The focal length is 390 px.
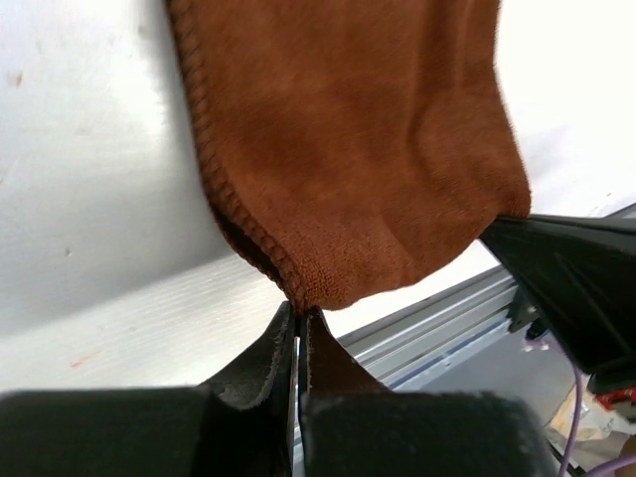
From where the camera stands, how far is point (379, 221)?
17.1 centimetres

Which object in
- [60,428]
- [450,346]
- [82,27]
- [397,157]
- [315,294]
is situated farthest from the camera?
[450,346]

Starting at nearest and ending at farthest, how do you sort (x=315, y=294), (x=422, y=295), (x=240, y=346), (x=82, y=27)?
1. (x=82, y=27)
2. (x=315, y=294)
3. (x=240, y=346)
4. (x=422, y=295)

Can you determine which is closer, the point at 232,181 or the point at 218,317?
the point at 232,181

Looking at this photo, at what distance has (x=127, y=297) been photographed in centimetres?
15.3

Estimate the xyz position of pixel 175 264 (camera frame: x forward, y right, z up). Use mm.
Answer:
(158, -61, -9)

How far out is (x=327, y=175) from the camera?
16.3 centimetres

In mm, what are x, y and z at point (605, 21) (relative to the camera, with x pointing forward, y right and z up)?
(237, 174, 136)

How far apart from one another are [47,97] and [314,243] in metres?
0.093

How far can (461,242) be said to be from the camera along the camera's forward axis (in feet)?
0.601

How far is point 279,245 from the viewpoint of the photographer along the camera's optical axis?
0.446 feet

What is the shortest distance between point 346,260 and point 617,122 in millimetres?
308

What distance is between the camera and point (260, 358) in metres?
0.091

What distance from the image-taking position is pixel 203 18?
0.116 metres

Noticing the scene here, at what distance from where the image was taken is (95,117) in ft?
0.385

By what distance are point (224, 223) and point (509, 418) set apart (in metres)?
0.129

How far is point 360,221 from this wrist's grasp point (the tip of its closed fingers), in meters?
0.044

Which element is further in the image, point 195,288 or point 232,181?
point 195,288

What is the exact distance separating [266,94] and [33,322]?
117 mm

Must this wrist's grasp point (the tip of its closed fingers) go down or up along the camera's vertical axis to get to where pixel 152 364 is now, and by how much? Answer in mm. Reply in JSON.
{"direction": "down", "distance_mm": 32}

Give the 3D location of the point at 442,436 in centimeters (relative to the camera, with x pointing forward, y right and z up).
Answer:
(3.1, 1.0, -1.6)

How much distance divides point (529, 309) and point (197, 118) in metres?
0.379

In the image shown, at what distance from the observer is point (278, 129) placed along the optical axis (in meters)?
0.145

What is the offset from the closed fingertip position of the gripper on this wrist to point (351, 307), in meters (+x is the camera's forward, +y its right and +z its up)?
(0.092, 0.025, -0.016)

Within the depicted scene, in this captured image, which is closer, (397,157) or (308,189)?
(308,189)

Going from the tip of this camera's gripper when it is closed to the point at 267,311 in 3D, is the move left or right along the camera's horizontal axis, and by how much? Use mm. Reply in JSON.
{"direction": "left", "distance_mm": 21}

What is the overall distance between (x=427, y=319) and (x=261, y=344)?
228 millimetres
